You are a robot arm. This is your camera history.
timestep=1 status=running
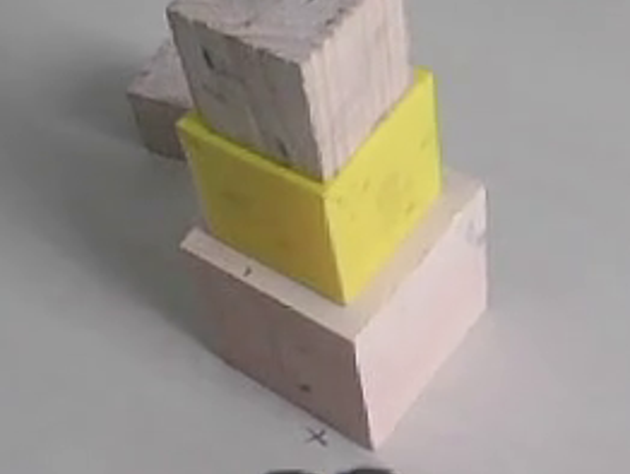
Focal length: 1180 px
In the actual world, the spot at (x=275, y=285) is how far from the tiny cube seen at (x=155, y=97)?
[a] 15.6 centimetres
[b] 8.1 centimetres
[a]
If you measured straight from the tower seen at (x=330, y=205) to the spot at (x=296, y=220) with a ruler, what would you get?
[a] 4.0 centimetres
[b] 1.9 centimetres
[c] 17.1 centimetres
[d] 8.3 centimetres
[b]
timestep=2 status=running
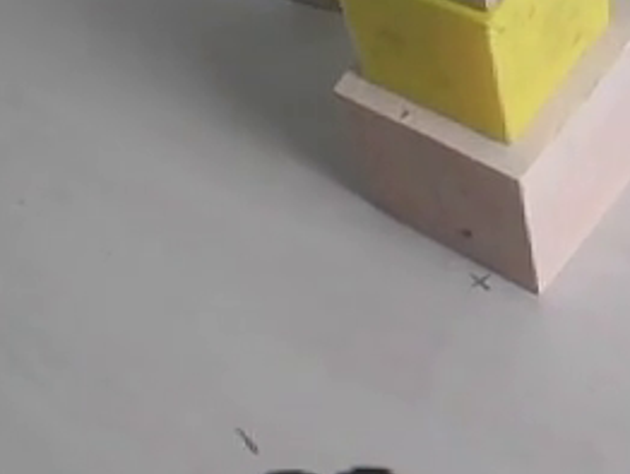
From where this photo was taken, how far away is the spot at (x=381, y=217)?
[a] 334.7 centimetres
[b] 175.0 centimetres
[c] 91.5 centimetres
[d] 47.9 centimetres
[d]
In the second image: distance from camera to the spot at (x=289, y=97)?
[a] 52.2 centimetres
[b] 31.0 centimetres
[a]
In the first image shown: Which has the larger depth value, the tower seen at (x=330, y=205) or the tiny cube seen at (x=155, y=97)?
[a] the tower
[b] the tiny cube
[b]
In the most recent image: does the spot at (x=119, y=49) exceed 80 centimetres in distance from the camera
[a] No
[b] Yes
[a]
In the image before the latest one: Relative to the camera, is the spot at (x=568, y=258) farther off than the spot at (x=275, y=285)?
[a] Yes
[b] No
[a]
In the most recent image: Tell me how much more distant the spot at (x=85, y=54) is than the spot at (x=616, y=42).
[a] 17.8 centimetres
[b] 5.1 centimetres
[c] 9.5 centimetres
[a]
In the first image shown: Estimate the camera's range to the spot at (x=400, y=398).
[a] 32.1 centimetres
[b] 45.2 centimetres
[b]
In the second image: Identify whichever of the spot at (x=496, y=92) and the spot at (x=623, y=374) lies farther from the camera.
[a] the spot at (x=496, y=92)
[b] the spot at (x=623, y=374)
[b]
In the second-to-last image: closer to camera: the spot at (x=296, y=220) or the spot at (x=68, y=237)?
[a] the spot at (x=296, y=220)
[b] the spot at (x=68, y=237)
[a]
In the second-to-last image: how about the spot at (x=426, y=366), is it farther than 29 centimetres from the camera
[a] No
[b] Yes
[b]
